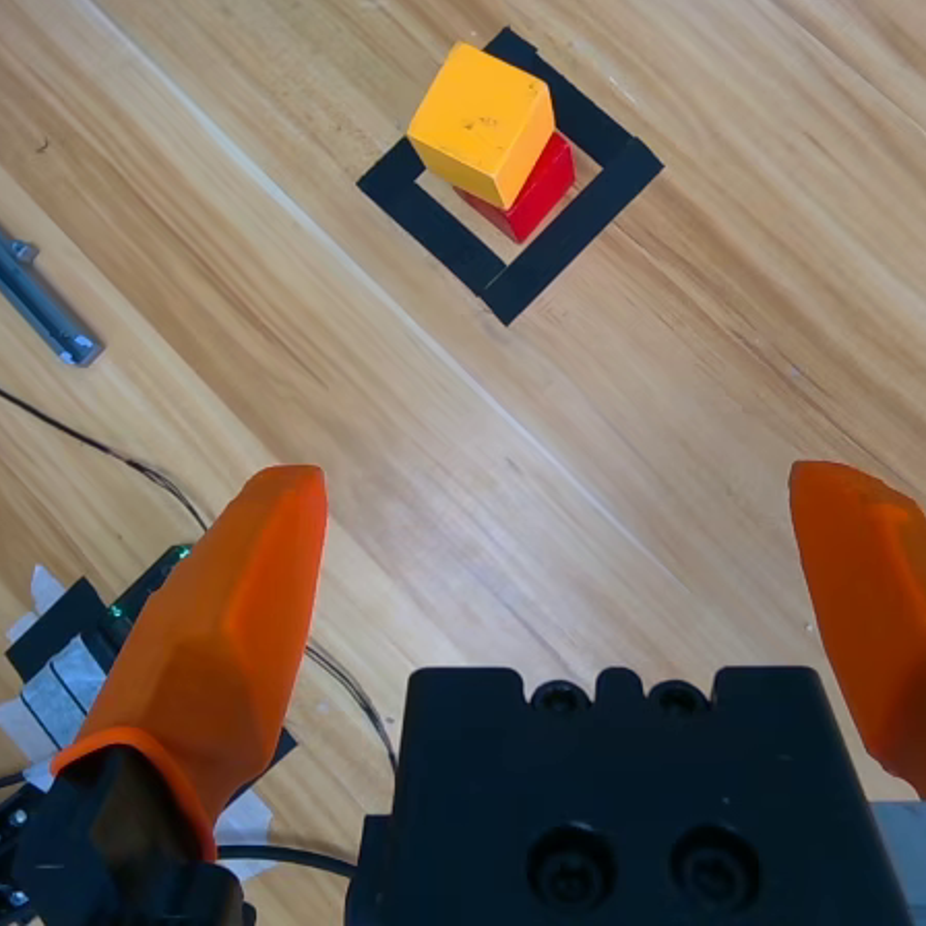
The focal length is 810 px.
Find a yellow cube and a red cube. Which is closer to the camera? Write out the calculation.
Yellow cube: pixel (482, 125), depth ≈ 29.6 cm
Red cube: pixel (548, 182), depth ≈ 34.5 cm
Comparison: 29.6 < 34.5
Closer to the camera: yellow cube
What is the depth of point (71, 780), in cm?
8.3
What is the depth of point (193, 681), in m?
0.098
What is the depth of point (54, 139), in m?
0.405
